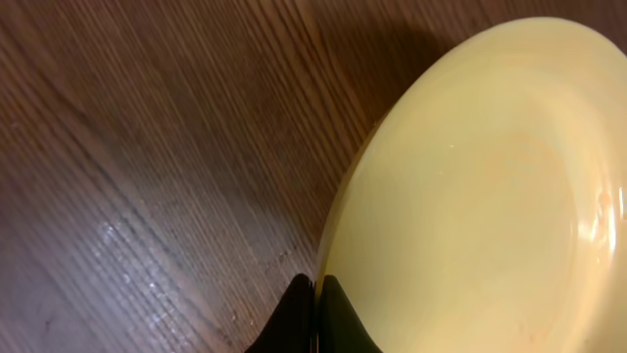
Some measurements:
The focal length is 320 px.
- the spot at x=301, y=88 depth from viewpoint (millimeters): 219
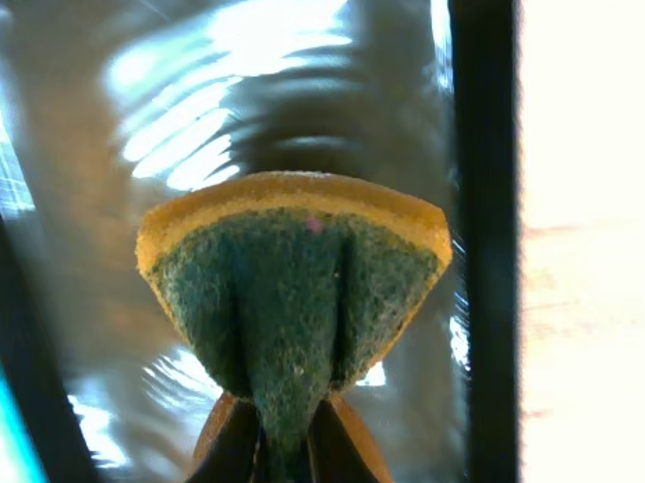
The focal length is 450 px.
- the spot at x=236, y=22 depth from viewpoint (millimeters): 158
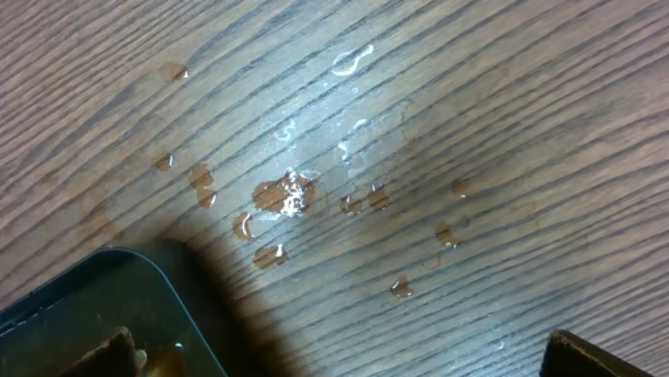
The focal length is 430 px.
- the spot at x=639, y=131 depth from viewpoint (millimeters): 191
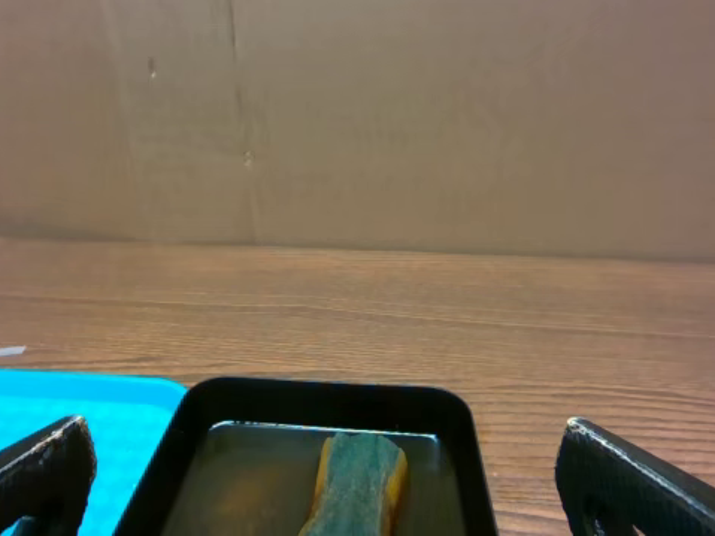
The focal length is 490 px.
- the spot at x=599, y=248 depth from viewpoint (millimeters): 630
